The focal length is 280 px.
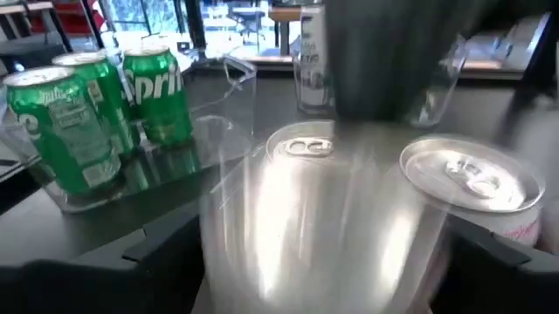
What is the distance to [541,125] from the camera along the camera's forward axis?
1.394 ft

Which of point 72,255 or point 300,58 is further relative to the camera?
point 300,58

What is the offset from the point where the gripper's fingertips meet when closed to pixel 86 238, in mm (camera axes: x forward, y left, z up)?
(160, 198, -57)

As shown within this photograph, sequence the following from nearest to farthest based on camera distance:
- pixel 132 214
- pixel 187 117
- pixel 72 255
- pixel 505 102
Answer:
1. pixel 72 255
2. pixel 132 214
3. pixel 187 117
4. pixel 505 102

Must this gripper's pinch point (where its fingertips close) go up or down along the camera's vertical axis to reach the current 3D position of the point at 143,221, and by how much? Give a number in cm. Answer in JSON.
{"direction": "down", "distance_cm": 4.5}

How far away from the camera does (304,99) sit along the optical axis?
1.597 ft

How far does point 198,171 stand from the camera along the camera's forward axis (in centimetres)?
36.0

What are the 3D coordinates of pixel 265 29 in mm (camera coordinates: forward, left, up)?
(4339, 253, 2012)

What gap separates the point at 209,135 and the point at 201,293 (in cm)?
20.8

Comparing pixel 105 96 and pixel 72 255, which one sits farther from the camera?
pixel 105 96

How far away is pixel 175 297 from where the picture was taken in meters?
0.074

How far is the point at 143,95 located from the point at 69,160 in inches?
4.36

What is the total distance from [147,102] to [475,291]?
1.211ft

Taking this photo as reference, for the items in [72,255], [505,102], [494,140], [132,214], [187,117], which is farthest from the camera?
[505,102]

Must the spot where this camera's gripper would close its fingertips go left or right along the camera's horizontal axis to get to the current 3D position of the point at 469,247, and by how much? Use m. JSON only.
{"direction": "right", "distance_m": 0.036}

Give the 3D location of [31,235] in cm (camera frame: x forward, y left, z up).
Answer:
(27.3, 24.5, -7.5)

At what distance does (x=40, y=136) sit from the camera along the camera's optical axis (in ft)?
0.853

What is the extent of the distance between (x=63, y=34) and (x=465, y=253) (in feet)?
14.959

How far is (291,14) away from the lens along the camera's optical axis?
6.067 ft

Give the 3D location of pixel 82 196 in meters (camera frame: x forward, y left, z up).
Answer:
(0.301, 0.215, -0.040)

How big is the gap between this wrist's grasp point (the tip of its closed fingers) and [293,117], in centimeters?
37.8

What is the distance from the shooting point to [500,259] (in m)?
0.061

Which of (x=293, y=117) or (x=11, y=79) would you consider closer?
(x=11, y=79)

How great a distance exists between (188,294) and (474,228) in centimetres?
8.2

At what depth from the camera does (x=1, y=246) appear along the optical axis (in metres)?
0.263

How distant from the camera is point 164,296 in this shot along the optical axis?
0.068 metres

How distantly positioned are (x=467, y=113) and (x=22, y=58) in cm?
370.4
